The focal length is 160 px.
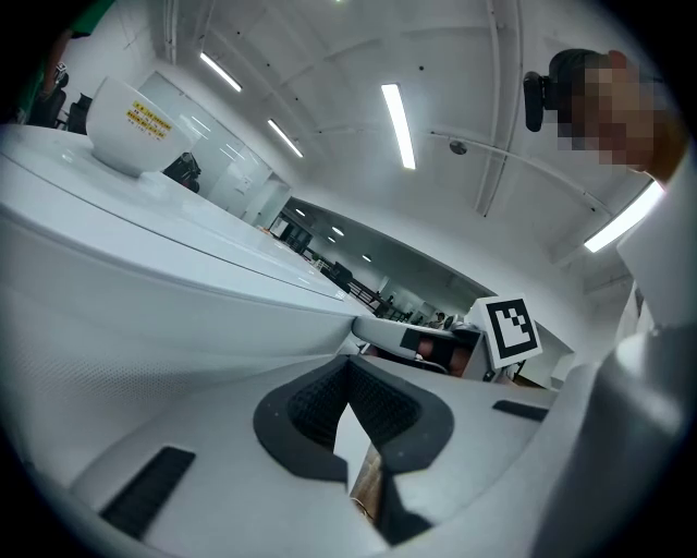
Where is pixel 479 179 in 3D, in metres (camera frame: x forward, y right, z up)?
(2.012, 2.146, 1.576)

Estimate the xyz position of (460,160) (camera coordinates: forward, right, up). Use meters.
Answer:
(2.010, 1.807, 1.856)

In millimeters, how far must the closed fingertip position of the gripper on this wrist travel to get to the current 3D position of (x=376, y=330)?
61

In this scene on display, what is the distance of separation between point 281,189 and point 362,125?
3.341 m

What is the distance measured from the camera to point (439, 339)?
0.452 ft

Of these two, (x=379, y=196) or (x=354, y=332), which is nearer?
(x=354, y=332)

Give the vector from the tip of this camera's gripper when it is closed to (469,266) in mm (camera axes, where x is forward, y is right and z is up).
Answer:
(2377, 2131, 224)

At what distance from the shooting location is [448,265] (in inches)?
104.67

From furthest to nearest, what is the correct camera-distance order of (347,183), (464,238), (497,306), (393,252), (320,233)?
1. (320,233)
2. (393,252)
3. (347,183)
4. (464,238)
5. (497,306)

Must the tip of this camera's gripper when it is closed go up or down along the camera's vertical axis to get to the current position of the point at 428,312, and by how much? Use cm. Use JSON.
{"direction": "down", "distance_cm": 97.6}

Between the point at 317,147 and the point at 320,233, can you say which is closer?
the point at 317,147

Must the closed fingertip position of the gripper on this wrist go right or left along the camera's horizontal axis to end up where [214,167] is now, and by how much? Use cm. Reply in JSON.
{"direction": "left", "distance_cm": 333.9}

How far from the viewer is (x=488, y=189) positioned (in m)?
1.923

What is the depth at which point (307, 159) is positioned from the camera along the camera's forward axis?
454.3cm

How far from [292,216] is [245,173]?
1.960 meters

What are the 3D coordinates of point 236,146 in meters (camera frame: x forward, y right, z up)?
(3.120, -2.868, 3.369)

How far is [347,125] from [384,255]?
3331mm

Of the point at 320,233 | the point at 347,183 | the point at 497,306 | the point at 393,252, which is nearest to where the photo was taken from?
the point at 497,306

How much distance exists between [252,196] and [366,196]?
11.007 ft

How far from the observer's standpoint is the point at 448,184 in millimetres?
2598

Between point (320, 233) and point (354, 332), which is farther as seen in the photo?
point (320, 233)

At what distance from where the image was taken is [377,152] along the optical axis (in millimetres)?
3010

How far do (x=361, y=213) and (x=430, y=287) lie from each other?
2.682 m

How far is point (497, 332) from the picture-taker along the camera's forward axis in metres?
0.111

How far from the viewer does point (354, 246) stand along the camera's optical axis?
4.958 meters

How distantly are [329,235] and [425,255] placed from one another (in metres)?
3.278

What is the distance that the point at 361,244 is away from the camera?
16.019ft
